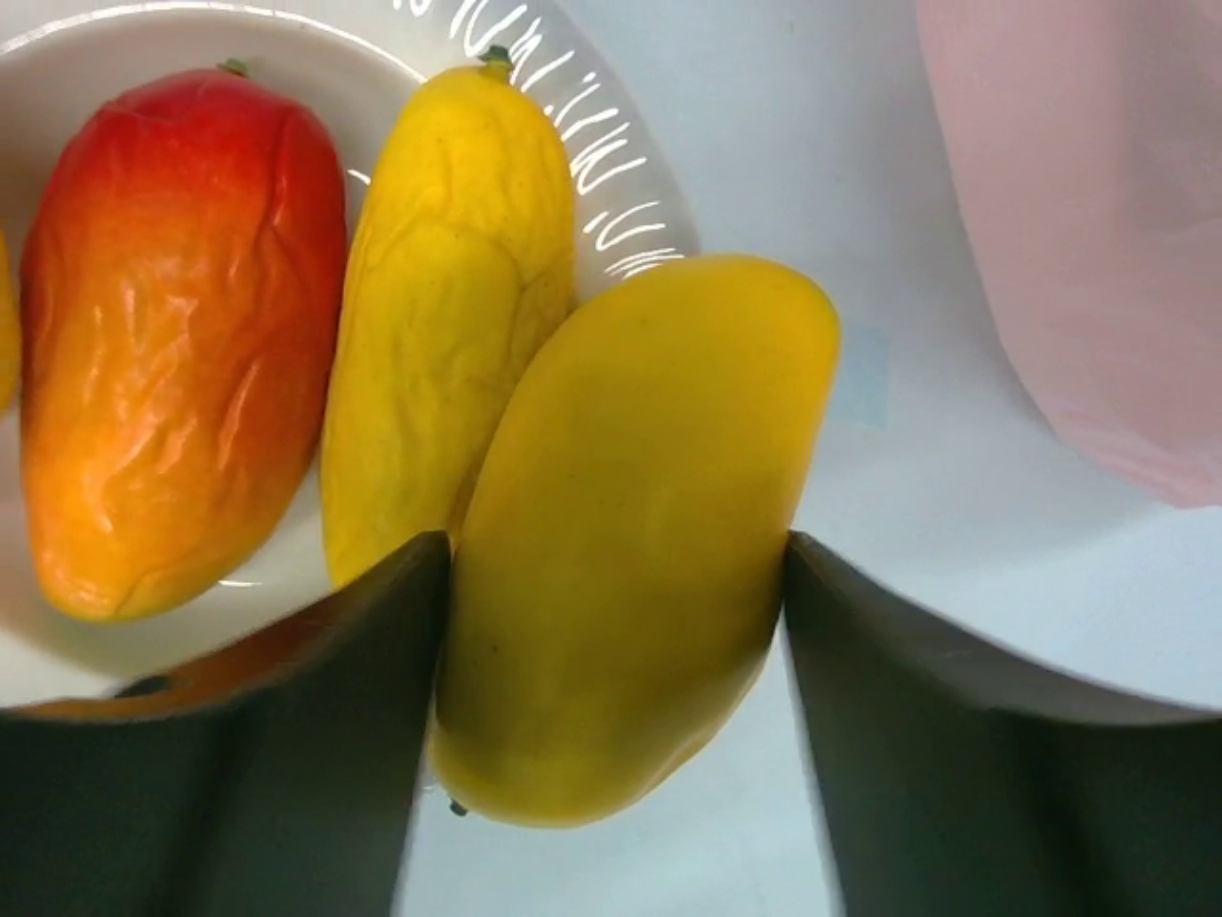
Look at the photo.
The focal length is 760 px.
The yellow fruit at pixel 617,562 is fixed in place; which horizontal direction should the white plate at pixel 350,58 be shifted to reach it? -> right
Does the yellow fruit at pixel 617,562 come in narrower than 9.3 centimetres? -> Yes.
Considering only the image's vertical axis, to reach the white plate at pixel 350,58, which way does the yellow fruit at pixel 617,562 need to move? -> up
